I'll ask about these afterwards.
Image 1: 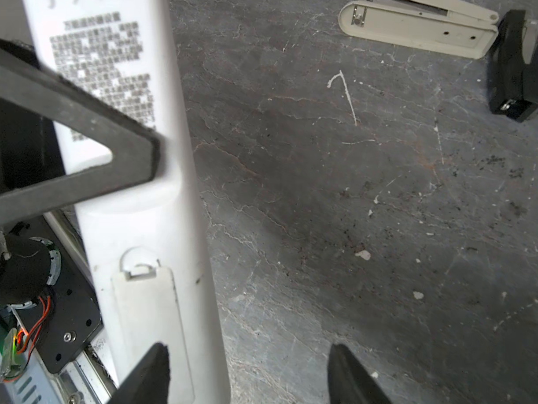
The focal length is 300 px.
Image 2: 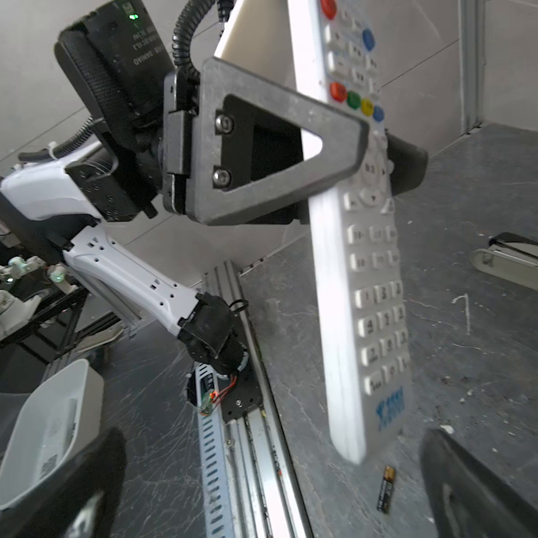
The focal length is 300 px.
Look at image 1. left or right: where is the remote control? Left.
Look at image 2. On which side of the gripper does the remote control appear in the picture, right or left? Right.
